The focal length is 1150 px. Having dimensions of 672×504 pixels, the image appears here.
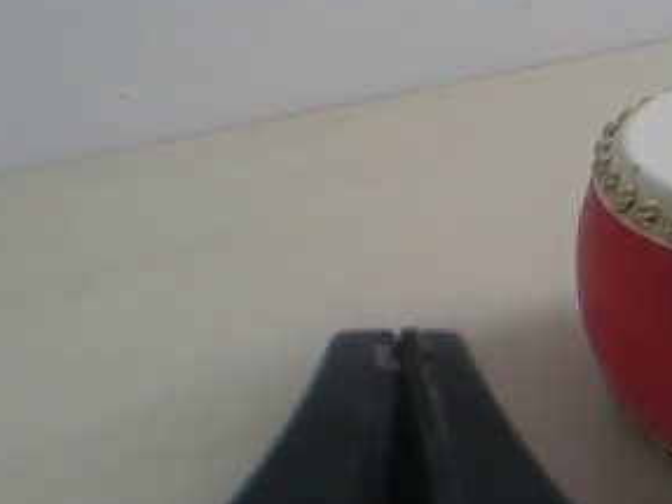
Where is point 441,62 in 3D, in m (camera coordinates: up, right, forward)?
(0.102, 0.057, 0.611)

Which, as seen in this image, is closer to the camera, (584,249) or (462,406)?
(462,406)

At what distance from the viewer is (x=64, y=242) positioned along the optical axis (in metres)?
0.535

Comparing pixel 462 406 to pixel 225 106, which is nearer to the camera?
pixel 462 406

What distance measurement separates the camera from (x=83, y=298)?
1.622 ft

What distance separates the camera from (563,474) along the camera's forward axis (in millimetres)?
374

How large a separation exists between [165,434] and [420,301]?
11.1 cm

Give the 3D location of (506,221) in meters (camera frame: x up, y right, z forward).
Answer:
(0.013, 0.075, 0.501)

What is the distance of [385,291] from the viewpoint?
0.470 metres

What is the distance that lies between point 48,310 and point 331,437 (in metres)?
0.412

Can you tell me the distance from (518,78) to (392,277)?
19.5 centimetres

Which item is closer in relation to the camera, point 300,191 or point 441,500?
point 441,500

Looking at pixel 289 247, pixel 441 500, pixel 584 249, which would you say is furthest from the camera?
pixel 289 247

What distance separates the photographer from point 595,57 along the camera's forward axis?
2.075 feet

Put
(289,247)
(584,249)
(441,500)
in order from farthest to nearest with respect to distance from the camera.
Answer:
(289,247), (584,249), (441,500)

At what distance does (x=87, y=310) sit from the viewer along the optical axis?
0.486 m

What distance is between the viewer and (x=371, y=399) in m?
0.101

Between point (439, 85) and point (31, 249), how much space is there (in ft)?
0.751

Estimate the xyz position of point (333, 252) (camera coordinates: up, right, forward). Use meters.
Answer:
(0.000, -0.001, 0.500)

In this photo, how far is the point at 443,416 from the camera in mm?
98

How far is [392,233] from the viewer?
0.506 m

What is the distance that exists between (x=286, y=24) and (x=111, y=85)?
0.093 m

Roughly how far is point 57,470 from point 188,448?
0.044 meters
